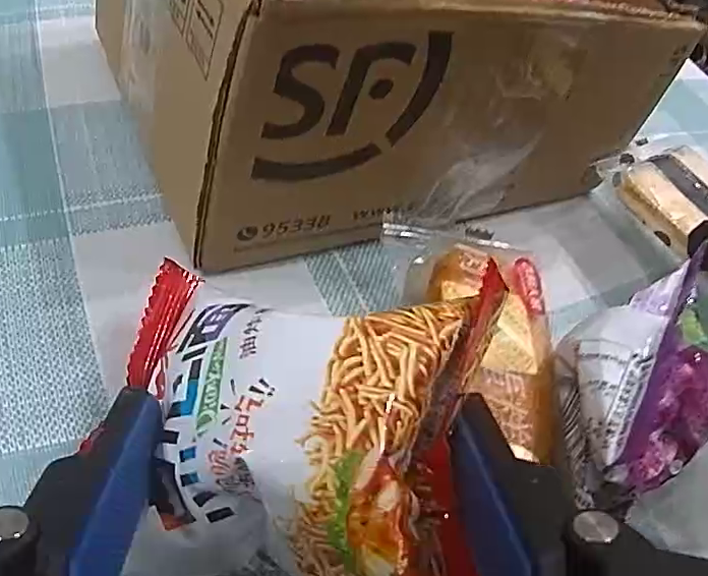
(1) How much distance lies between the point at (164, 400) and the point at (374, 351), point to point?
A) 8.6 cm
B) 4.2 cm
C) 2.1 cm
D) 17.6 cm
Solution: B) 4.2 cm
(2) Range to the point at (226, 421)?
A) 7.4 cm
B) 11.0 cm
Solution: B) 11.0 cm
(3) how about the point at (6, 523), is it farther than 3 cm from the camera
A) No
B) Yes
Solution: B) Yes
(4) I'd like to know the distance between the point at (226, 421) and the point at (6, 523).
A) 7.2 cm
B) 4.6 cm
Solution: B) 4.6 cm
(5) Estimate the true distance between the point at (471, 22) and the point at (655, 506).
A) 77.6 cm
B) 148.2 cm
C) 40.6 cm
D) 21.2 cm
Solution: D) 21.2 cm
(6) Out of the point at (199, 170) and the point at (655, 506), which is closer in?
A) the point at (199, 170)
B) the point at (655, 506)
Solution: A) the point at (199, 170)
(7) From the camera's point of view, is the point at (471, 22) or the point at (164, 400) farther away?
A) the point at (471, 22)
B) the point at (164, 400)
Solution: A) the point at (471, 22)
